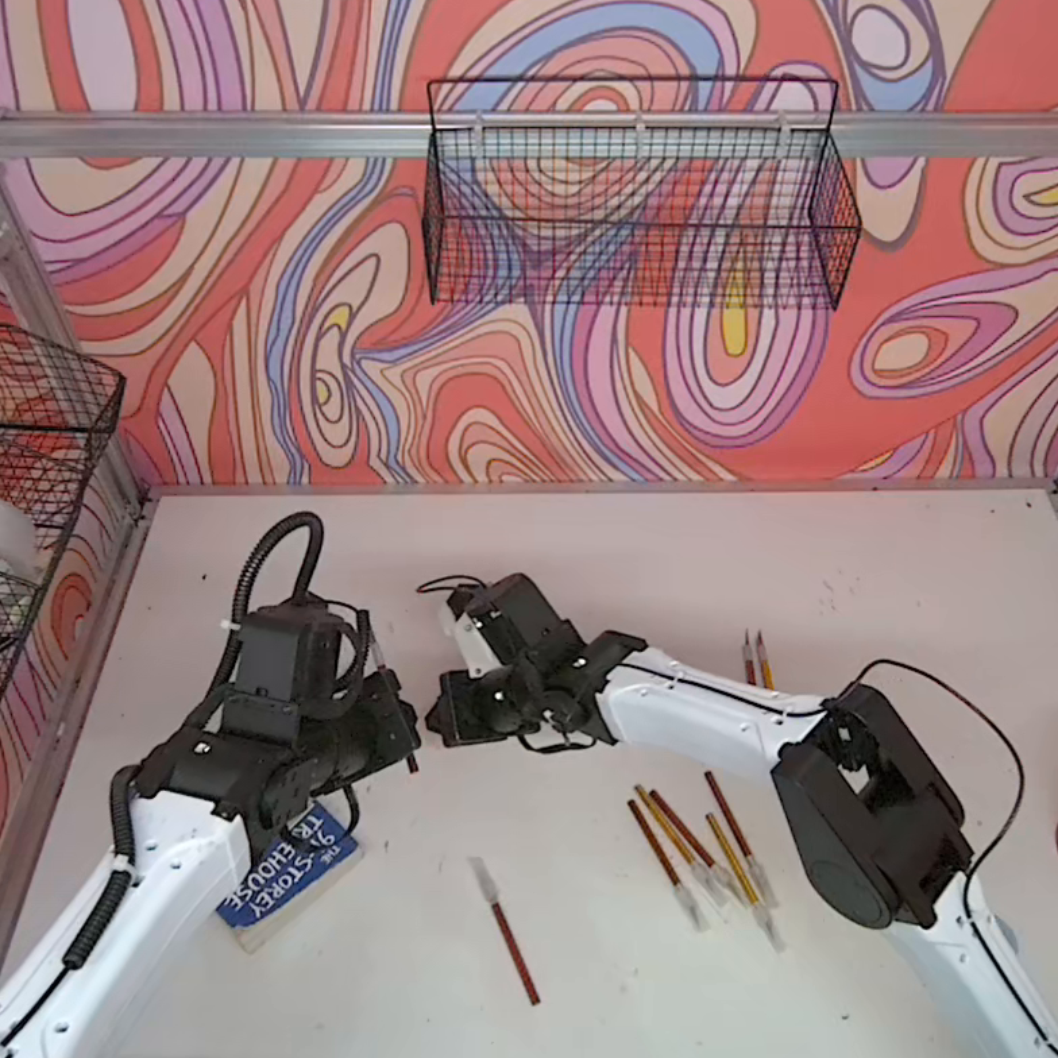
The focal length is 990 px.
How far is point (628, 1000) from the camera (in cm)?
84.8
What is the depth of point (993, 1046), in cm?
63.2
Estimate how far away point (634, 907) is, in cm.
89.0
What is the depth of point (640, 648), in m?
0.76
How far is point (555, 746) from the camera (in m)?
0.84
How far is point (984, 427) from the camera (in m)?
1.22
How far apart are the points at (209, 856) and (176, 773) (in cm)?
6.5
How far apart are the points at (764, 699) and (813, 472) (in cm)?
67.1
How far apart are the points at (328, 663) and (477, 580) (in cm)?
25.7
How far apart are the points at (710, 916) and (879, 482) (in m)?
0.63
